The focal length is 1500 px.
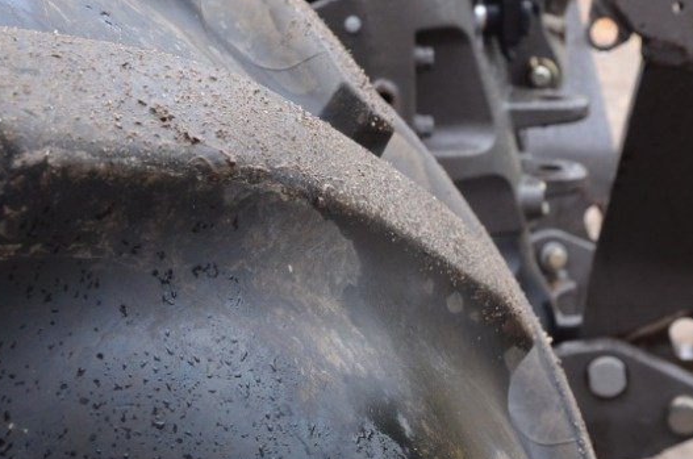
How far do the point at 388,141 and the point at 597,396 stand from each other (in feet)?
4.67

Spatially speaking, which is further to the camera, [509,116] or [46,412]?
[509,116]

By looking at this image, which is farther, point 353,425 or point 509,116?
point 509,116

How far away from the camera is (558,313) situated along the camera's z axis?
271cm

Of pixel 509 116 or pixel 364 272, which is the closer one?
pixel 364 272

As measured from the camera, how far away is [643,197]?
2503 mm

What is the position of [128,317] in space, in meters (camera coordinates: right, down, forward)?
(-0.12, 0.05, 0.83)

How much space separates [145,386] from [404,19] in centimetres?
162

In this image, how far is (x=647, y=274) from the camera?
2559 millimetres

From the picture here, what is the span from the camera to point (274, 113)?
912mm

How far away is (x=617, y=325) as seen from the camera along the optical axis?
258 centimetres

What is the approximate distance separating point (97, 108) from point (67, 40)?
0.07m

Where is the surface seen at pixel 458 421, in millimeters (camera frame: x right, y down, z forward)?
(76, 131, 1021)

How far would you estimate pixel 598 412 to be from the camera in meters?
2.57

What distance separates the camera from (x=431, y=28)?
243 cm

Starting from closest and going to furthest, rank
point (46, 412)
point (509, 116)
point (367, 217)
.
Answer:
point (46, 412)
point (367, 217)
point (509, 116)

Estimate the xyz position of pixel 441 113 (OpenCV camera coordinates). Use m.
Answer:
(0.16, -0.20, 2.52)

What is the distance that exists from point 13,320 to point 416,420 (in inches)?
11.1

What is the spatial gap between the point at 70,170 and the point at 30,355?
0.11 meters

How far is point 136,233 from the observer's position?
83cm

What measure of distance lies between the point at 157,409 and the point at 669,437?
1.89 meters

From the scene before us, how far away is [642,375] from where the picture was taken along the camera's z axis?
100 inches

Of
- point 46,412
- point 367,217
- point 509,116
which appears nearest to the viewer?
point 46,412
